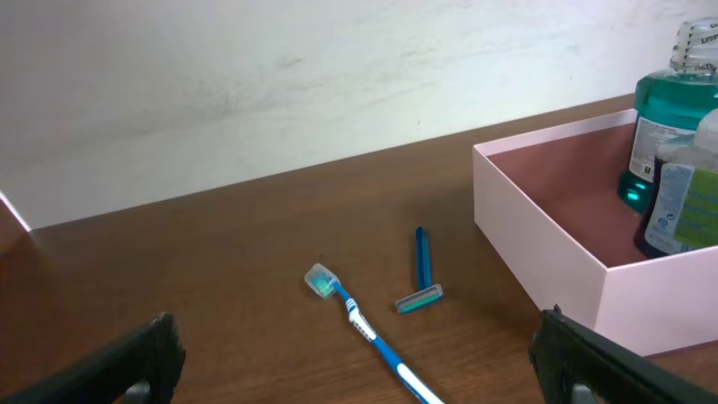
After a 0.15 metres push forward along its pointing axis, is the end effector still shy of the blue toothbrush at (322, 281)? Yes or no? yes
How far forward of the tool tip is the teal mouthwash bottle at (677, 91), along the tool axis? 9.2 inches
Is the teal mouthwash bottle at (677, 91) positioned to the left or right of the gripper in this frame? right
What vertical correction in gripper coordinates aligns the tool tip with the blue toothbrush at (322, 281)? 6.0 inches down
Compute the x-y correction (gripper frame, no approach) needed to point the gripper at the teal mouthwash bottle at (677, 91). 10.1 inches to the right, 1.0 inches up
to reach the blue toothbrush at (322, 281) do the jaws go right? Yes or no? no
